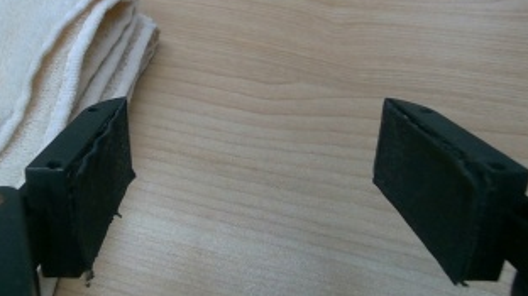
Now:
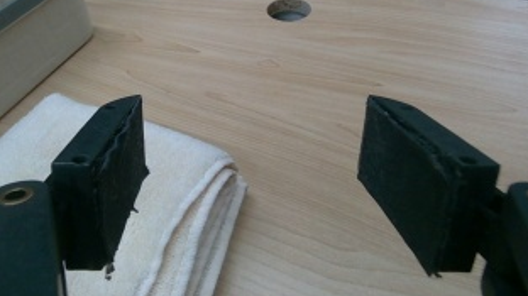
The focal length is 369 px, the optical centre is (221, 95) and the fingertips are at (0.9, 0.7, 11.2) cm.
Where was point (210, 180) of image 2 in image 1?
[92, 0]
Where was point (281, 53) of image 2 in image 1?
out of view
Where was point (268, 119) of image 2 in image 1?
out of view
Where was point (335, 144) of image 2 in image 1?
out of view
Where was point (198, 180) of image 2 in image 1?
out of view
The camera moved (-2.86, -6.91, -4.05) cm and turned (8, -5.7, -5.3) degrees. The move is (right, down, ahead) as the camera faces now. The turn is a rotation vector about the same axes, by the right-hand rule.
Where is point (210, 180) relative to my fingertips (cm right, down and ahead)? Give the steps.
Same point in image 1: (92, 0)
Lens distortion: small
With the camera's turn undone = (92, 0) rotated by (-8, 5.7, 5.3) degrees = (141, 46)
Disparity in y = 46 − 180 = -134 px
Pixels from centre = 46 − 95 = -49 px
Depth = (focal length × move down − pixels from centre × move ahead) ÷ disparity = (369 × (-6.91) − (-49) × (-4.05)) ÷ (-134) = (-2549.79 − 198.45) ÷ (-134) = -2748.24 ÷ (-134) = 20.5 cm
Right of the camera = (x − centre x) × depth ÷ focal length = (210 − 221) × 20.5 ÷ 369 = -0.6 cm
Down from the camera = (y − centre y) × depth ÷ focal length = (180 − 95) × 20.5 ÷ 369 = 4.7 cm
From the fingertips = (right, down, depth) − fingertips = (-0.6, 4.7, 20.5) − (0.9, 0.7, 11.2) = (-1.5, 4.0, 9.3) cm
Between the fingers? no
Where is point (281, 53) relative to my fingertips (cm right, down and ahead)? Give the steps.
Same point in image 1: out of view, so can't triangulate
Depth ≈ 35.9 cm
Right of the camera = (x − centre x) × depth ÷ focal length = (281 − 221) × 35.9 ÷ 369 = 5.8 cm
Down from the camera = (y − centre y) × depth ÷ focal length = (53 − 95) × 35.9 ÷ 369 = -4.1 cm
From the fingertips = (right, down, depth) − fingertips = (5.8, -4.1, 35.9) − (0.9, 0.7, 11.2) = (4.9, -4.8, 24.7) cm
Between the fingers? no
